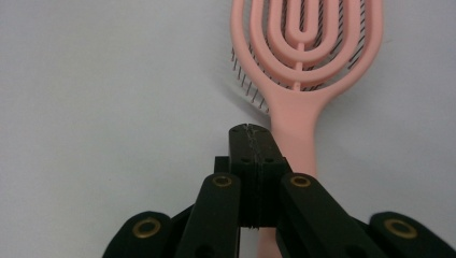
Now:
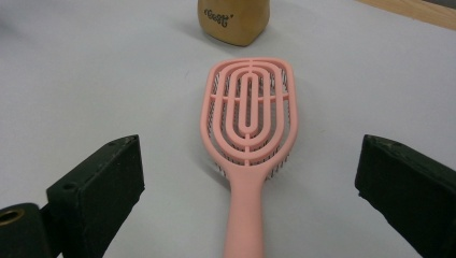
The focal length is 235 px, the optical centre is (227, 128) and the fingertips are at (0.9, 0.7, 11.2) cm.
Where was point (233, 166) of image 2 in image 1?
[278, 88]
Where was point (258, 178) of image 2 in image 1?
[314, 110]
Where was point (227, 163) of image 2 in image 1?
[269, 84]
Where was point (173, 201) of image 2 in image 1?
[182, 134]
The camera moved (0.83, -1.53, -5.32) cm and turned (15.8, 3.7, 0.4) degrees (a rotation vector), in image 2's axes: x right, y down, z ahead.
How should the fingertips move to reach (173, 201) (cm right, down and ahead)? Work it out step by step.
Match in image 1: (182, 134)
Lens distortion: small
With the camera's turn undone = (182, 134) rotated by (-15.8, -3.7, -0.4) degrees = (164, 202)
Shift in x = 164 - 173 = -9 px, too small to triangulate
Depth ≈ 17.5 cm
Right of the camera = (x - centre x) × depth / focal length = (173 - 227) × 17.5 / 235 = -4.0 cm
Down from the camera = (y - centre y) × depth / focal length = (201 - 128) × 17.5 / 235 = 5.4 cm
From the fingertips = (right, down, depth) - fingertips = (-4.0, 5.4, 17.5) - (0.9, 0.7, 11.2) = (-4.9, 4.7, 6.3) cm
Between the fingers? no
